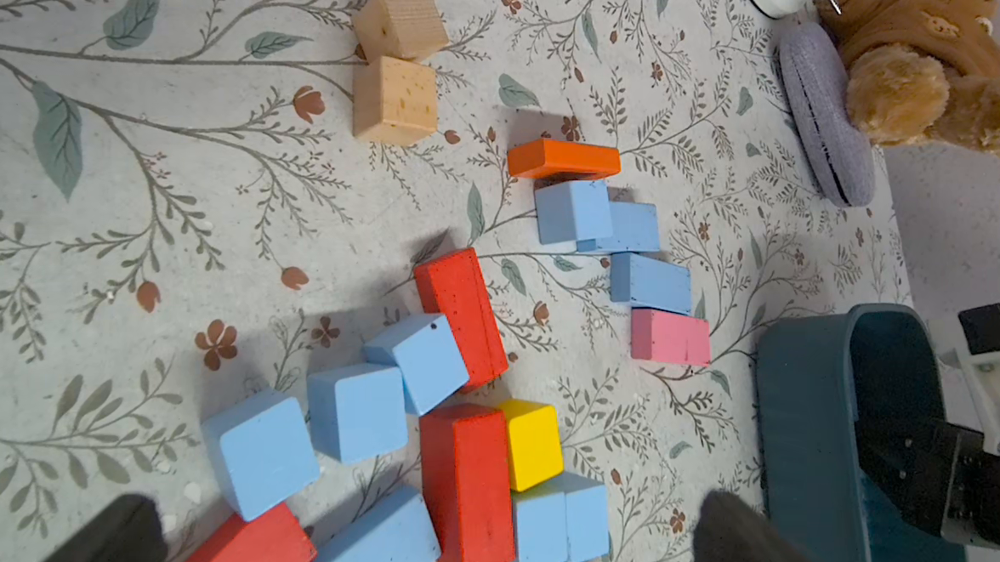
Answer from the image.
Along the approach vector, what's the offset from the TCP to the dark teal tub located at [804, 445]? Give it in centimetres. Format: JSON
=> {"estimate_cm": 21.1}
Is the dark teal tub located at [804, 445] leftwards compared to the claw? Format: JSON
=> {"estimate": false}
